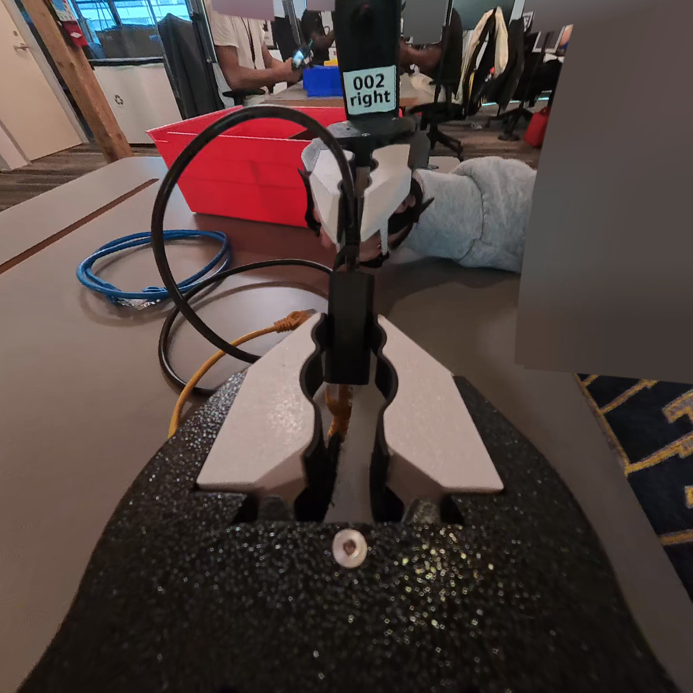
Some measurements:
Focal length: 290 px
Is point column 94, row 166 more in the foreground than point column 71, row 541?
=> No
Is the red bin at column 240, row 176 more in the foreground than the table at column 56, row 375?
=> No
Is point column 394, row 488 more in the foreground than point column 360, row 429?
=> Yes
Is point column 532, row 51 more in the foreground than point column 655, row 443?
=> No
